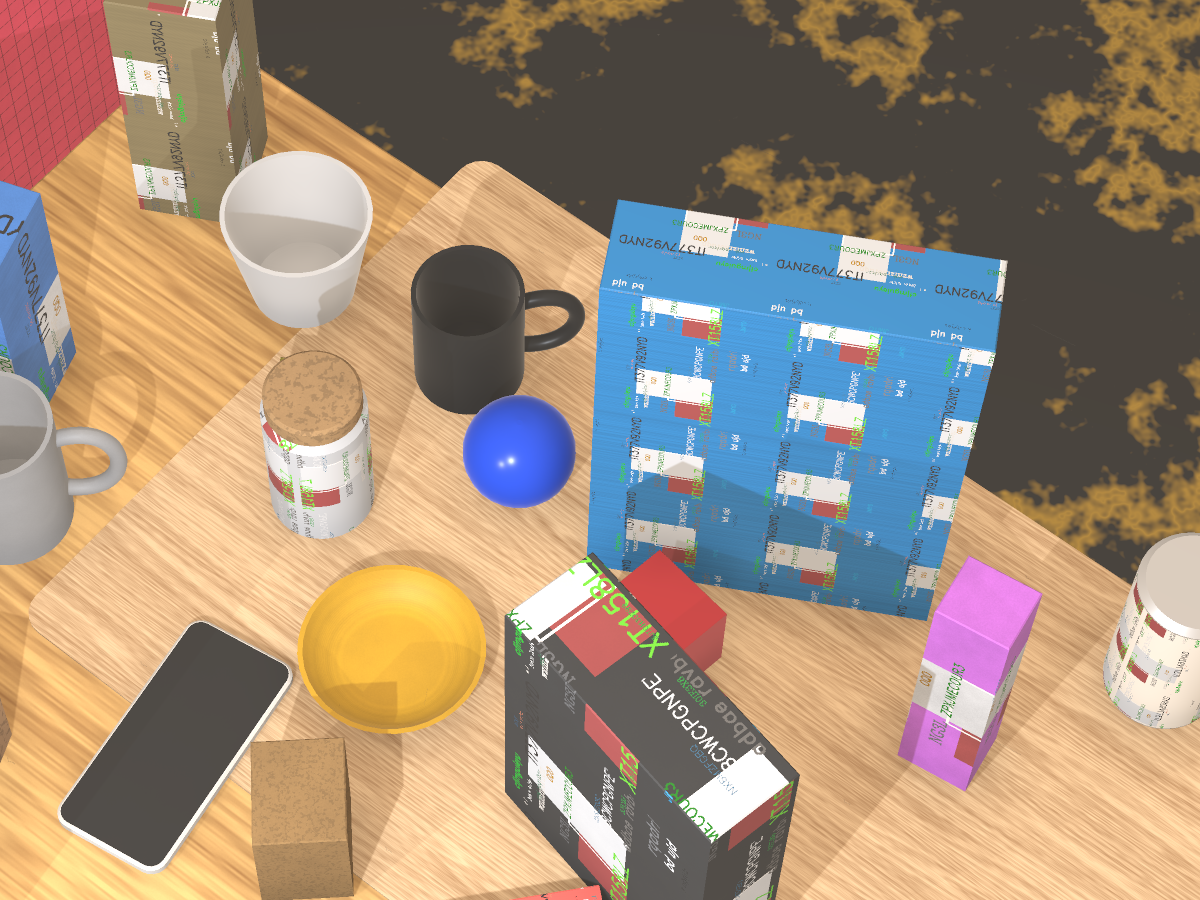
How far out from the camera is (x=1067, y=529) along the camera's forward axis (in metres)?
2.561

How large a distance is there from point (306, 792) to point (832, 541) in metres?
0.329

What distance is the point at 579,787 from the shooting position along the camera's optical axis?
162.6 centimetres

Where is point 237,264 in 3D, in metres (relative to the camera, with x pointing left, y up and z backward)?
(0.217, 0.111, -1.860)

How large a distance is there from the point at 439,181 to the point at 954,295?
3.948 feet

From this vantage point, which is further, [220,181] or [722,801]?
[220,181]

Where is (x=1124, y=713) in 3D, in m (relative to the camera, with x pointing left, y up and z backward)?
(-0.301, -0.151, -1.779)

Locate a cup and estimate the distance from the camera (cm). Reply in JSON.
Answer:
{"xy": [298, 234], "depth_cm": 192.4}

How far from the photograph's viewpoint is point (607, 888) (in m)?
1.692

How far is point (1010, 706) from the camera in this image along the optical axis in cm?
178.5

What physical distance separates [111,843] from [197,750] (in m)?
0.072

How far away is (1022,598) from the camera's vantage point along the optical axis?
5.305 ft

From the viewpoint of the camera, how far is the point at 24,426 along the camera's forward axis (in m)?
1.812

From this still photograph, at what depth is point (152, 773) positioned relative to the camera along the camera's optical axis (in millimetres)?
1742

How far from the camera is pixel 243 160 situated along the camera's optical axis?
190.9 centimetres

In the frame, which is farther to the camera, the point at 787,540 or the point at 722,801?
the point at 787,540

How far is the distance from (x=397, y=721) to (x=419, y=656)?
0.150 feet

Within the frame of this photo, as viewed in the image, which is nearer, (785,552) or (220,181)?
(785,552)
